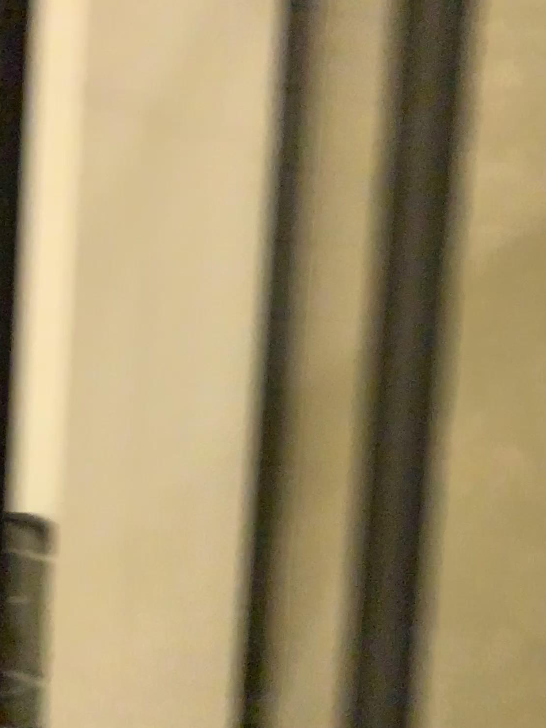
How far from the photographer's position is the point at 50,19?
7.60ft

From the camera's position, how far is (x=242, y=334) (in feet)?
4.40

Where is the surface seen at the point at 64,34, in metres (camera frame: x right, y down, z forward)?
(-0.59, -0.95, 2.30)

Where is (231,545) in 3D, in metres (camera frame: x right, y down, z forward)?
(-0.07, 0.31, 1.35)

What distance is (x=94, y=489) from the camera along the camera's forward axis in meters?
1.53

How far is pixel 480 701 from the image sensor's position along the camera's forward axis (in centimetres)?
95

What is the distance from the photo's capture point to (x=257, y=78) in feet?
4.53

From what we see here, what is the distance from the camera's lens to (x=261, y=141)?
133 centimetres

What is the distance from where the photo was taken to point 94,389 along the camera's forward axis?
5.00 feet

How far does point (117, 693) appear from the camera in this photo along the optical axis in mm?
1590

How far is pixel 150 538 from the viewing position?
58.4 inches

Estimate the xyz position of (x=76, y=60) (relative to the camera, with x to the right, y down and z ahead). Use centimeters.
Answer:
(-56, -87, 228)
